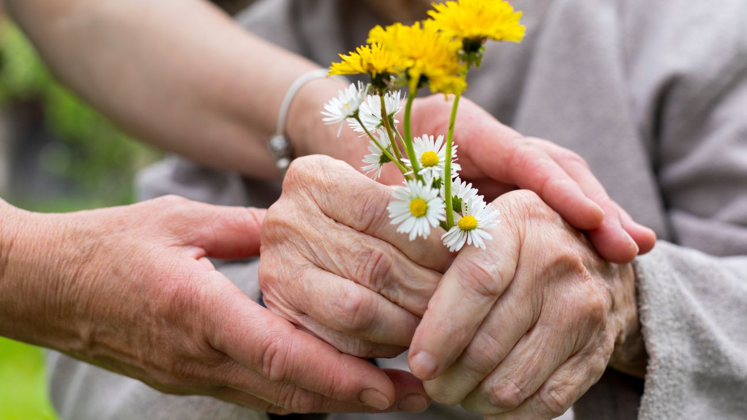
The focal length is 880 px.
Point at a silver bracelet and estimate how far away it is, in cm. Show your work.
Pixel: (279, 135)
Endpoints: (280, 178), (306, 72)
Apparent size = √((306 - 280)² + (178 - 72)²) = 109 px
Real size ≈ 5.5 cm
Depth = focal length · real size / apparent size = 880 · 5.5 / 109 = 44.4 cm
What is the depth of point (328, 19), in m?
0.509
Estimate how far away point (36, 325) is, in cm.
35.2
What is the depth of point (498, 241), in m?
0.299
